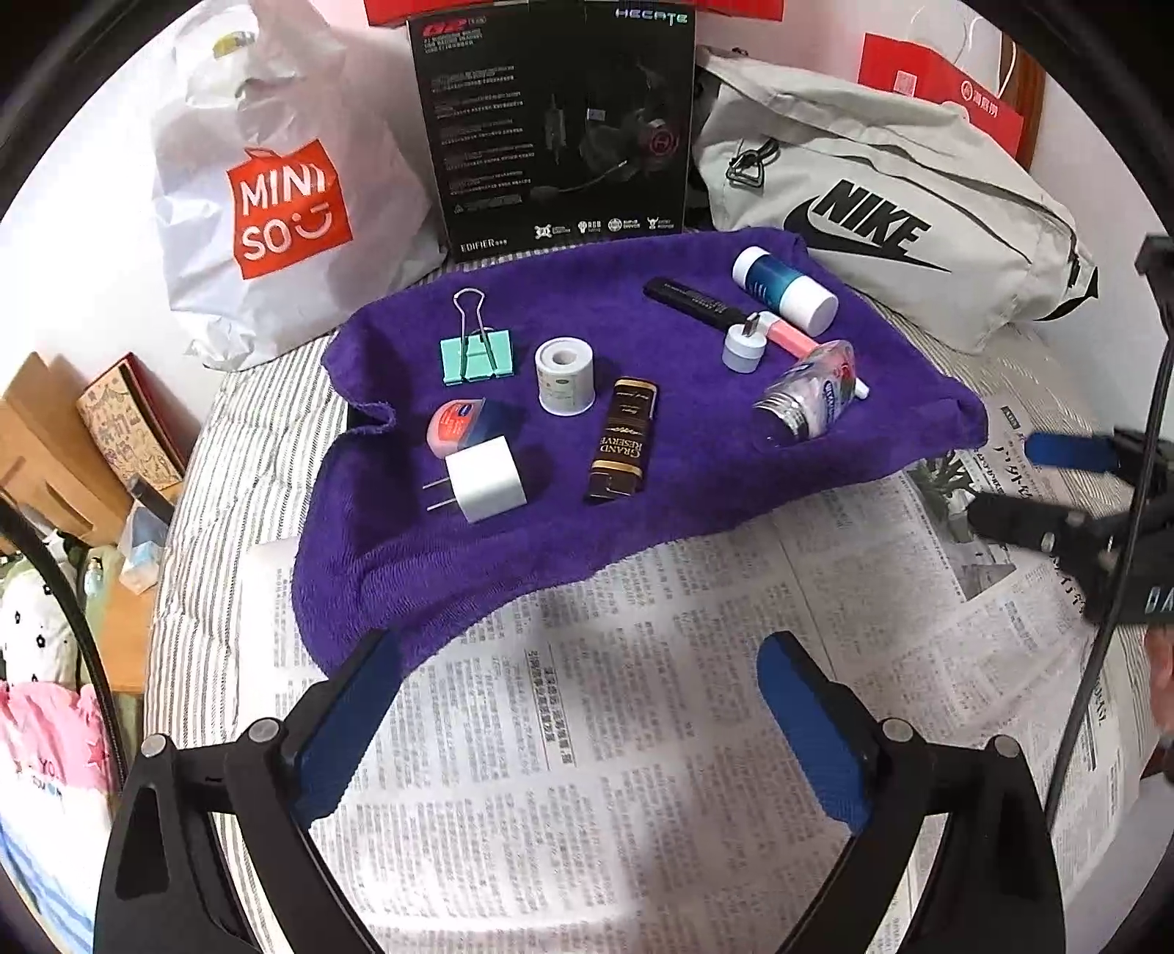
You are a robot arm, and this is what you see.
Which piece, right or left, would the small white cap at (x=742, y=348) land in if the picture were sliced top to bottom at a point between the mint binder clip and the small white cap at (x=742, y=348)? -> right
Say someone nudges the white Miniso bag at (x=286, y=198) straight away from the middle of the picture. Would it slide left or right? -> left
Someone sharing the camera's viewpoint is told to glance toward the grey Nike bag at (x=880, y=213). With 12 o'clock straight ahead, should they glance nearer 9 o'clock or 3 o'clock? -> 3 o'clock
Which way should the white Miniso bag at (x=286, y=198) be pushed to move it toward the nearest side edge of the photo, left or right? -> left
